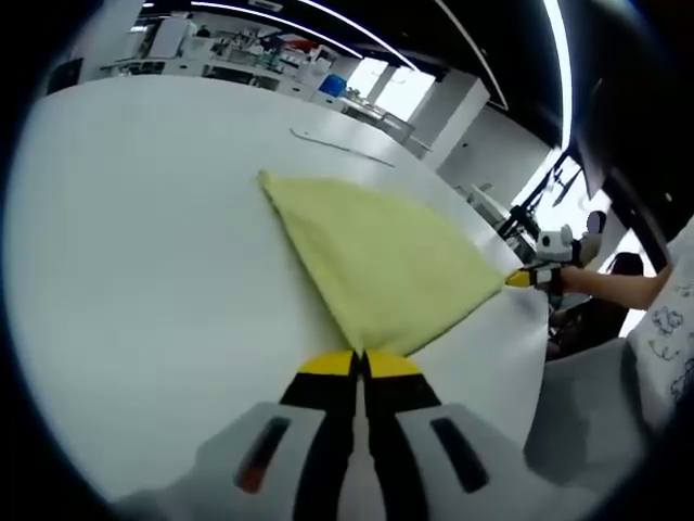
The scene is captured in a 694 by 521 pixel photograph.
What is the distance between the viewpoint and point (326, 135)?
0.496 meters

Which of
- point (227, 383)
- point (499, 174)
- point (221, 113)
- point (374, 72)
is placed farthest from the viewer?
point (374, 72)

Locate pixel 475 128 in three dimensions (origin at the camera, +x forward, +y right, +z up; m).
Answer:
(4.243, 2.791, 2.952)

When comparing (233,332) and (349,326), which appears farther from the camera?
(349,326)

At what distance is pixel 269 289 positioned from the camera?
140 mm

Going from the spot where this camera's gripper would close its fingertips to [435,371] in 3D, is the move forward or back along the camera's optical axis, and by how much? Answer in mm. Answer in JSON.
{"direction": "forward", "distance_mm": 30}

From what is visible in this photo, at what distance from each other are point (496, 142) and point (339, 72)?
5736 millimetres

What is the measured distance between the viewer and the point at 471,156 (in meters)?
4.429

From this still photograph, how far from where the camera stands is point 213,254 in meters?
0.132

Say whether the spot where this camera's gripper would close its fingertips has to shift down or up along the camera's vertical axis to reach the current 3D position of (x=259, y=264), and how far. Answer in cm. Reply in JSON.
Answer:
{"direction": "up", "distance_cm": 4.4}

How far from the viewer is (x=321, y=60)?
5.833 ft

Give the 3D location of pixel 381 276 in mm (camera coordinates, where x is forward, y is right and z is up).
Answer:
(189, 20, -18)

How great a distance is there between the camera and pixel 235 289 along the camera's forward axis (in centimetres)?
12.6

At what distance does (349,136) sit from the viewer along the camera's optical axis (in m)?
0.605

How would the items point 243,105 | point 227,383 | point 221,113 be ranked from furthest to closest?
point 243,105
point 221,113
point 227,383

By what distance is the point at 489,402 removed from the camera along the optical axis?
0.152 m

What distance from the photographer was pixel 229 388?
0.084 m

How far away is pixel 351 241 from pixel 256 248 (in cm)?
8.5

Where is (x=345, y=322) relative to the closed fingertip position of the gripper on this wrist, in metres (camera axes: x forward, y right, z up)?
(0.017, -0.005, 0.007)

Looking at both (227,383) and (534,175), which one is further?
(534,175)

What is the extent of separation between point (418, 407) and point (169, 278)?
0.145 metres

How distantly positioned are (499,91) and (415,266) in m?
5.030

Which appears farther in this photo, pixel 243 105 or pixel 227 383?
pixel 243 105

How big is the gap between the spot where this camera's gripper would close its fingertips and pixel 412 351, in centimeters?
5.6

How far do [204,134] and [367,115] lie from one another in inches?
115.75

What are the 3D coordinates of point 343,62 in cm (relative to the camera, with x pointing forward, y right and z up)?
(585.2, -46.6, 666.9)

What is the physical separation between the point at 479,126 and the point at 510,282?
552.6cm
